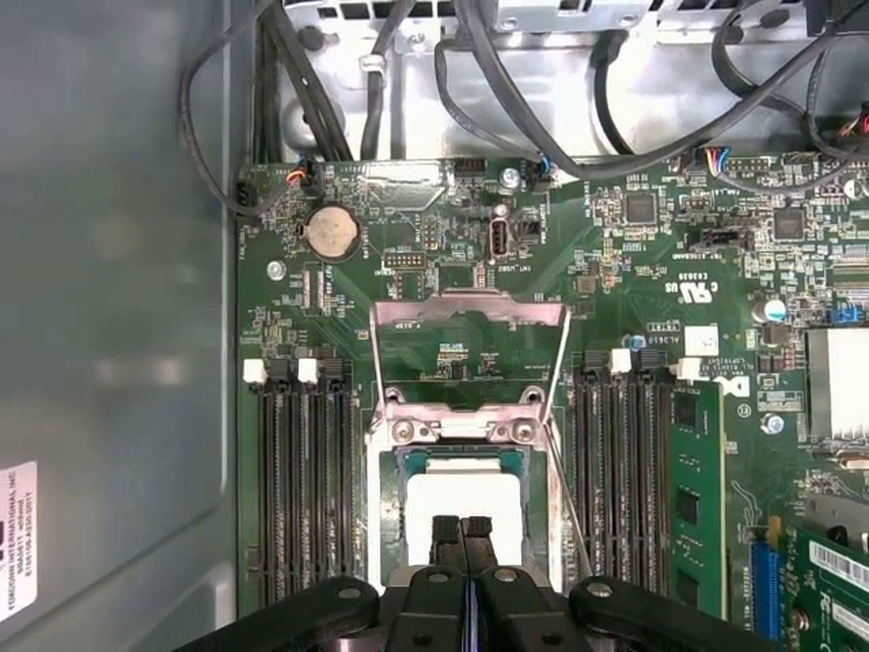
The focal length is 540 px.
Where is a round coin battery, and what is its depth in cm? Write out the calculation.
Position in the image: (331, 232)
Endpoints: (312, 211), (352, 252)
Size in pixels = √((352 - 312)² + (252 - 211)²) = 57 px
Actual size ≈ 2.3 cm
Distance = focal length × actual size / size in pixels = 540 × 2.3 / 57 = 21.8 cm
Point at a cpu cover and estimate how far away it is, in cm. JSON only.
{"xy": [469, 304], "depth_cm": 21.2}
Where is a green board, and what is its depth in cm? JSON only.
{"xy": [638, 272], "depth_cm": 21.2}
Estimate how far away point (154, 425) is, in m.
0.161
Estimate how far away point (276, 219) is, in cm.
21.8
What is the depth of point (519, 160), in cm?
21.6
